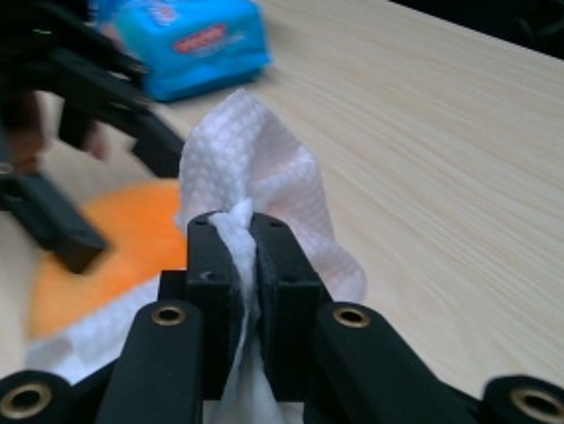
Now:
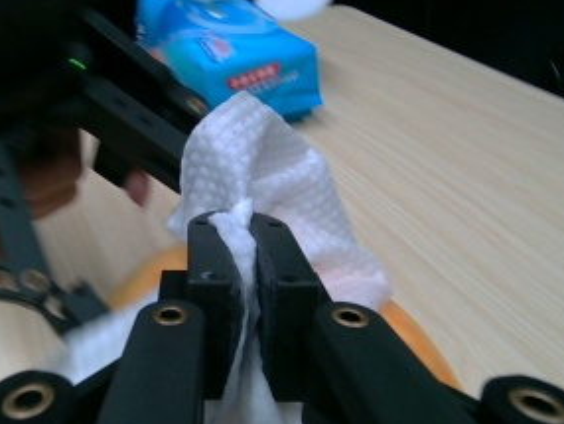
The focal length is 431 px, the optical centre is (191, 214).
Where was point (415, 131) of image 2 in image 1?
[364, 81]
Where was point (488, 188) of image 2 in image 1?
[432, 127]
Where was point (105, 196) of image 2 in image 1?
[63, 164]
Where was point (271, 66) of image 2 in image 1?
[216, 27]
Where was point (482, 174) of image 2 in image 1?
[427, 115]
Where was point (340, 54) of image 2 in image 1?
[294, 17]
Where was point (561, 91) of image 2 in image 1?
[532, 47]
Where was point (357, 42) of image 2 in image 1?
[312, 4]
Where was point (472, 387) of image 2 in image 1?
[407, 302]
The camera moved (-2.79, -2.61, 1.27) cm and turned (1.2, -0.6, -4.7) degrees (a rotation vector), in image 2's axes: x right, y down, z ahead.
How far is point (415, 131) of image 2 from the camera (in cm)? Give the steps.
Same point in image 1: (364, 81)
Lens distortion: small
With the camera's turn undone = (364, 81) rotated by (-1.2, 0.6, 4.7) degrees = (378, 105)
Disparity in x = 378 - 415 = -37 px
Pixels from centre = 378 - 191 = 187 px
Depth = (focal length · move right - pixels from centre · move ahead) / disparity = (431 · (-2.79) - 187 · 1.27) / (-37) = (-1202.49 - 237.49) / (-37) = -1439.98 / (-37) = 38.9 cm
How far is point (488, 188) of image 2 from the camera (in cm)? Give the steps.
Same point in image 1: (432, 127)
Lens distortion: small
With the camera's turn undone = (432, 127) rotated by (-1.2, 0.6, 4.7) degrees = (443, 156)
Disparity in x = 443 - 488 = -45 px
Pixels from centre = 443 - 191 = 252 px
Depth = (focal length · move right - pixels from centre · move ahead) / disparity = (431 · (-2.79) - 252 · 1.27) / (-45) = (-1202.49 - 320.04) / (-45) = -1522.53 / (-45) = 33.8 cm
